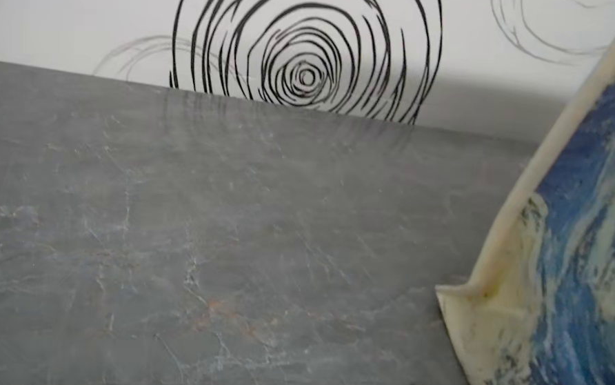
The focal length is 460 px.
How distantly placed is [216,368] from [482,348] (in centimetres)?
14.3

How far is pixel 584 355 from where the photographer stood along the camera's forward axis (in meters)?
0.237

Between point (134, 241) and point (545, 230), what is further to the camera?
point (134, 241)

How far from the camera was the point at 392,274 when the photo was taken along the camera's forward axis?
0.349 meters

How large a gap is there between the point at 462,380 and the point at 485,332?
0.030 metres

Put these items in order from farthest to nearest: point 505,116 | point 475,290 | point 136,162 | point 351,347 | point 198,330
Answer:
point 505,116, point 136,162, point 475,290, point 351,347, point 198,330

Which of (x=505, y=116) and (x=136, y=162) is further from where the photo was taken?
(x=505, y=116)

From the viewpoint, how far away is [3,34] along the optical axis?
1.473ft

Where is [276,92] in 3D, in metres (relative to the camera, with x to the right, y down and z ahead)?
(-0.041, -0.114, 0.563)

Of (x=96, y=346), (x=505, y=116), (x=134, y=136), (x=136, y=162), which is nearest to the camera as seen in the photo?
(x=96, y=346)

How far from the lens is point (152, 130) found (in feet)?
1.310

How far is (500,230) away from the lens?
294 mm

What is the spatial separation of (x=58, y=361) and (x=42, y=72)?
1.079 ft

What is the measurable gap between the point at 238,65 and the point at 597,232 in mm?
393

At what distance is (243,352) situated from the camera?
0.842 ft

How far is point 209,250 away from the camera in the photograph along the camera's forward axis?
306 mm

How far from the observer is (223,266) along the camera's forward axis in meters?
0.300

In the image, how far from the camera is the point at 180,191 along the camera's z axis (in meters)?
0.344

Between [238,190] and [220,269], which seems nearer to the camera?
[220,269]

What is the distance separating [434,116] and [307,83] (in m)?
0.165

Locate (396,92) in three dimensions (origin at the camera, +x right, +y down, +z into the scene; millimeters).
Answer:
(100, -115, 602)

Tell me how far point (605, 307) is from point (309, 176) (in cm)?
22.7

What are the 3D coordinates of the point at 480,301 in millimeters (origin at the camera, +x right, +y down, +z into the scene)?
(90, 55, 300)
